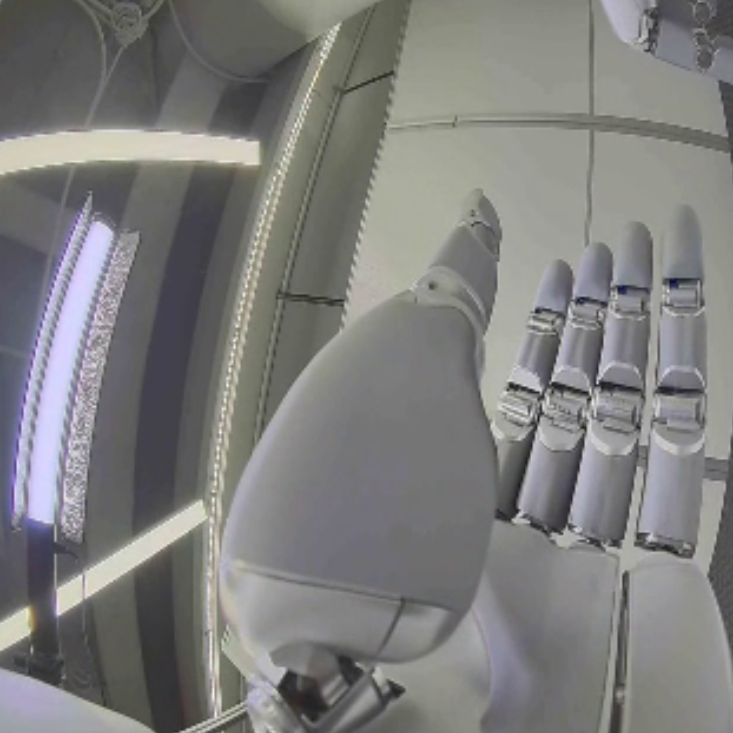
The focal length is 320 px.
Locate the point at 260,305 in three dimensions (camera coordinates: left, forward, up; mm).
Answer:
(574, 1699, 252)

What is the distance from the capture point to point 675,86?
20.41 inches

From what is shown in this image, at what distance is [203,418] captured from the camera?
4.829 feet

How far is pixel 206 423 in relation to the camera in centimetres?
147.0

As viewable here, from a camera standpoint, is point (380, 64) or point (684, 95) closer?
point (684, 95)

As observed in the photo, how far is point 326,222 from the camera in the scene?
1754 millimetres

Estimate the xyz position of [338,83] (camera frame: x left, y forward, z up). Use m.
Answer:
(0.267, 1.825, 1.473)

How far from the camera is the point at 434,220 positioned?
1.04 m

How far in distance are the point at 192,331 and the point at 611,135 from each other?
1.91m

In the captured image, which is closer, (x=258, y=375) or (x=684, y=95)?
(x=684, y=95)

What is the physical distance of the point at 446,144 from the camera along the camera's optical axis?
1031mm

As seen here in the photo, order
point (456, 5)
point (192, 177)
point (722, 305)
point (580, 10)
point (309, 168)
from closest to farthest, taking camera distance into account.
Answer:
point (722, 305)
point (580, 10)
point (456, 5)
point (192, 177)
point (309, 168)

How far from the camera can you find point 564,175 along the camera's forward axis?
0.77 metres

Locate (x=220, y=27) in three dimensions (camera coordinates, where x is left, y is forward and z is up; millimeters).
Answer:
(851, 1240, 1328)

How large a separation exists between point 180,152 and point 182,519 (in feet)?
4.12

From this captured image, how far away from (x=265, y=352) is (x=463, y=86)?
1435 millimetres

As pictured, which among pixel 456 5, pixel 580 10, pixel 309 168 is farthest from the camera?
pixel 309 168

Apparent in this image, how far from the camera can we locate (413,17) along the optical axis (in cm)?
116.2

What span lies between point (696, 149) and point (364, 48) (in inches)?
79.68

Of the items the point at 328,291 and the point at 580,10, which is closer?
the point at 580,10

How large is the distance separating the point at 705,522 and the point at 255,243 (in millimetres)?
1914

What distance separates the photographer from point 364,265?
122.5cm

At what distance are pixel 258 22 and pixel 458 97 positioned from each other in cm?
112.7
